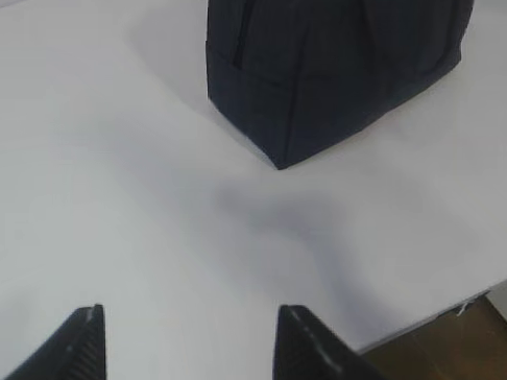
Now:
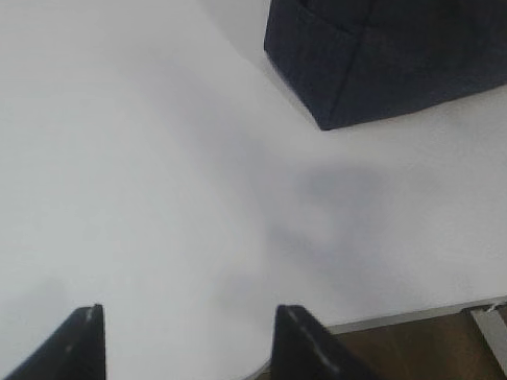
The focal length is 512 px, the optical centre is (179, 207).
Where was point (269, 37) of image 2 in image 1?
[213, 93]
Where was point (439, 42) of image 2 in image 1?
[365, 80]
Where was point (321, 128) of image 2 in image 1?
[278, 168]
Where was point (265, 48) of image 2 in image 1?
[212, 100]
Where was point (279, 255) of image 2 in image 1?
[270, 304]
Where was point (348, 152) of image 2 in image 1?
[308, 186]
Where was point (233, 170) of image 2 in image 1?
[209, 229]
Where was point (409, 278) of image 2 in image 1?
[387, 298]
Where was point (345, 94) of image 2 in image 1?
[293, 137]
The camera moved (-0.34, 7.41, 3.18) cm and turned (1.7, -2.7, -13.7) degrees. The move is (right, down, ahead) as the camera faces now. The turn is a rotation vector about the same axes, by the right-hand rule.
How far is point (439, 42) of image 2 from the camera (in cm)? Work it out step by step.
Match in image 1: (365, 80)
Lens distortion: small
Without the rotation = (365, 80) rotated by (-1.7, 2.7, 13.7) degrees = (415, 145)
Parallax in y = 145 − 42 = 103 px
Pixels from centre = 145 − 207 = -62 px
Depth = (focal length × move down − pixels from centre × move ahead) / parallax = (512 × 7.41 − (-62) × 3.18) / 103 = (3793.92 − (-197.16)) / 103 = 3991.08 / 103 = 38.7 cm
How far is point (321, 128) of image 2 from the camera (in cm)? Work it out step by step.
Match in image 1: (278, 168)
Lens distortion: small
Without the rotation = (278, 168) rotated by (-1.7, 2.7, 13.7) degrees = (308, 210)
Parallax in y = 210 − 128 = 82 px
Pixels from centre = 210 − 207 = 3 px
Depth = (focal length × move down − pixels from centre × move ahead) / parallax = (512 × 7.41 − 3 × 3.18) / 82 = (3793.92 − 9.54) / 82 = 3784.38 / 82 = 46.2 cm
